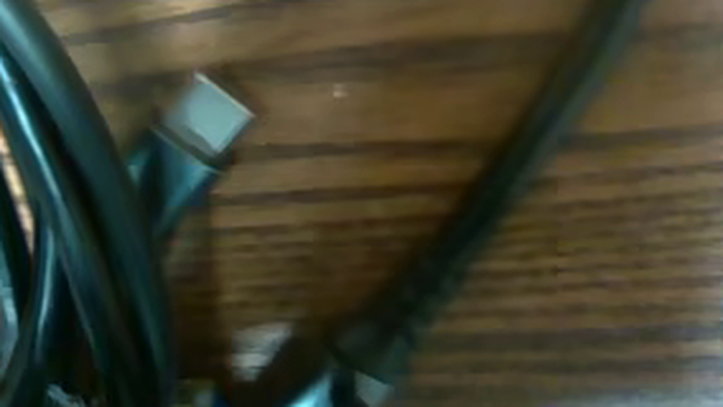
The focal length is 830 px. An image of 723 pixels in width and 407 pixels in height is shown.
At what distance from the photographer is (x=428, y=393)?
4.09 inches

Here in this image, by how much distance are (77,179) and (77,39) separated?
24 mm

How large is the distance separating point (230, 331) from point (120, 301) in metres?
0.02

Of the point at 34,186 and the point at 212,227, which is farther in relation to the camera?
the point at 212,227

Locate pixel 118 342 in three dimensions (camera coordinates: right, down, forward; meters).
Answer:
(-0.027, 0.015, 0.089)

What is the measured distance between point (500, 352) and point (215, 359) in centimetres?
3.6

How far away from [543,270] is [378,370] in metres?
0.02

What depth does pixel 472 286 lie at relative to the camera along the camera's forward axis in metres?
0.10

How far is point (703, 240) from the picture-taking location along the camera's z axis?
0.303ft

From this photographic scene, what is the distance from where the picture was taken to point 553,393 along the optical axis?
0.10 m

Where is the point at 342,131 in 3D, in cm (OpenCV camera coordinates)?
(-0.2, -0.8, 9.5)

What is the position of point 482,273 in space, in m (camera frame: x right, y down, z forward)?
(0.013, 0.008, 0.098)

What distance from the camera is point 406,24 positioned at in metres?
0.09

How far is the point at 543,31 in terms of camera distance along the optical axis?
0.09 m

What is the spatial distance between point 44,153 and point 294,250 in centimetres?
3.3

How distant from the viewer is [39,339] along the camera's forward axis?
9.3 cm

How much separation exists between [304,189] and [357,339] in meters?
0.02

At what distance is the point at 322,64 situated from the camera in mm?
93

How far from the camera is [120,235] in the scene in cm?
8.4
